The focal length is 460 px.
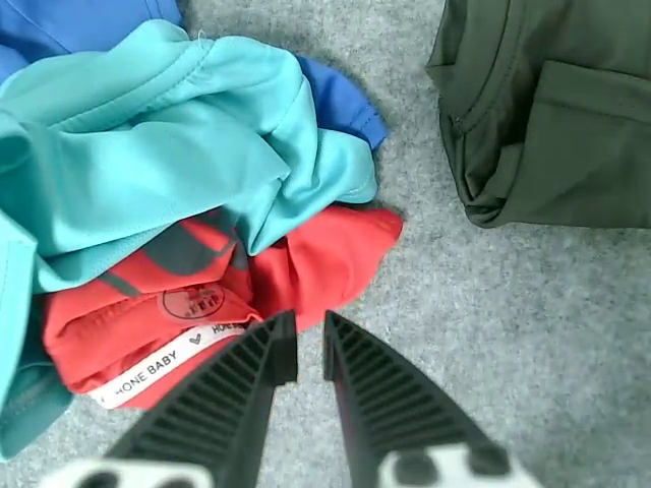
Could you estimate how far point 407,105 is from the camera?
0.24 meters

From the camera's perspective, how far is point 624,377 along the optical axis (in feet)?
0.81

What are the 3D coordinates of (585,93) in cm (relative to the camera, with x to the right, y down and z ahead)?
(12.0, -6.9, 21.1)

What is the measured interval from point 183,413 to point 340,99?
0.18 m

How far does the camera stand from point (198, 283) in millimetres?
194

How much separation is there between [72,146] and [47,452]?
228mm

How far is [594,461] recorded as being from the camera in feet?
0.83

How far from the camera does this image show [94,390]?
179 mm

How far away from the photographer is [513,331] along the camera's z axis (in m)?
0.25

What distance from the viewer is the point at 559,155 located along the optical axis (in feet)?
0.70

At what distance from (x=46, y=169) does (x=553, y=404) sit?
10.43 inches

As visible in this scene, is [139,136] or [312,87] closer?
[139,136]

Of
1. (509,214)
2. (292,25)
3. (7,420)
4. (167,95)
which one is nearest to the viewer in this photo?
(7,420)

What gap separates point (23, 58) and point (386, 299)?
0.24 meters

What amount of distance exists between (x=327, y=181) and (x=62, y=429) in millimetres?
233

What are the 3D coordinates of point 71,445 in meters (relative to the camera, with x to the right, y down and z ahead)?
(-0.160, 0.128, 0.292)

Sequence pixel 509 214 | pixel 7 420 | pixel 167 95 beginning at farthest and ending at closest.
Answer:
1. pixel 509 214
2. pixel 167 95
3. pixel 7 420

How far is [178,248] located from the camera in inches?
7.37

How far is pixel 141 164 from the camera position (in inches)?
6.75

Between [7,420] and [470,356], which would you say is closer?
[7,420]

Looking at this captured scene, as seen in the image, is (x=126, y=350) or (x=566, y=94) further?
(x=566, y=94)

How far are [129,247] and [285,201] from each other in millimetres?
80

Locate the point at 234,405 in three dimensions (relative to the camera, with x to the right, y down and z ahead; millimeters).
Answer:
(-18, 33, 93)
